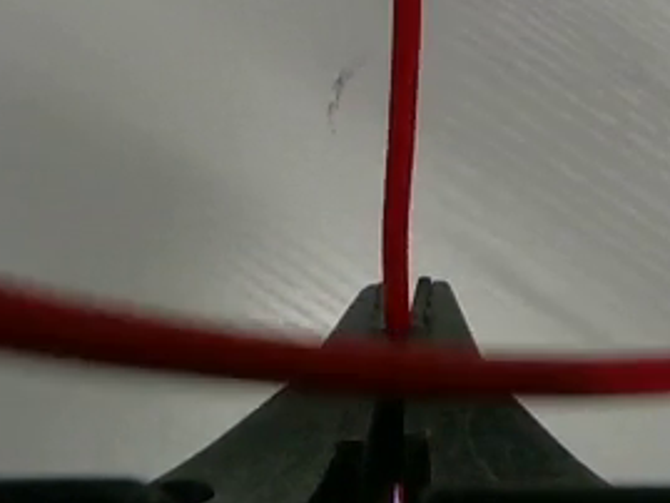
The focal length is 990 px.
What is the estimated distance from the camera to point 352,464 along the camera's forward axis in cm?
8.3

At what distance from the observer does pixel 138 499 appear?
1.40 inches

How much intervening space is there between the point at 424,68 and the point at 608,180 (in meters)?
0.052

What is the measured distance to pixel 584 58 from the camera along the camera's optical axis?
0.222 metres

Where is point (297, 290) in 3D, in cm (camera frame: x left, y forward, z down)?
(0.9, 24.5, 0.9)

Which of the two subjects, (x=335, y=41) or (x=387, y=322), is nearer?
(x=387, y=322)

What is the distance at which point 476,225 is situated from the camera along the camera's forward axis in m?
0.236

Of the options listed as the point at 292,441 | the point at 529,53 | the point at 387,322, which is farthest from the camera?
the point at 529,53

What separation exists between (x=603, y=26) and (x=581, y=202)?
1.67 inches

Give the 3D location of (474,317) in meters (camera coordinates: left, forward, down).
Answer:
(-0.035, 0.244, 0.016)

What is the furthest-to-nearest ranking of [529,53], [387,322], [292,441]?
[529,53] → [387,322] → [292,441]

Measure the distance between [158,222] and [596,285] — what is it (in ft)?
0.352

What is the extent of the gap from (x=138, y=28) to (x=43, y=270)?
64 mm

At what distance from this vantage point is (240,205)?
0.785 ft

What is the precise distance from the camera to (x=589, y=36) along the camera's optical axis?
0.724 ft

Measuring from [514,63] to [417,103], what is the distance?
24 millimetres

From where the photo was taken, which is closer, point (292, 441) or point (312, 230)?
point (292, 441)

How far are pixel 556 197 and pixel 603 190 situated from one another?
12mm

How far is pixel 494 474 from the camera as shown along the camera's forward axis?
78 millimetres

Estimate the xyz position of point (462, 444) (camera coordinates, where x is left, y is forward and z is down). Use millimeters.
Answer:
(-11, 85, 16)

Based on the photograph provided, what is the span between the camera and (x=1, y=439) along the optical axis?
0.263m

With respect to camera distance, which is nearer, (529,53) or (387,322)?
(387,322)

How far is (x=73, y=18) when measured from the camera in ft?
0.750
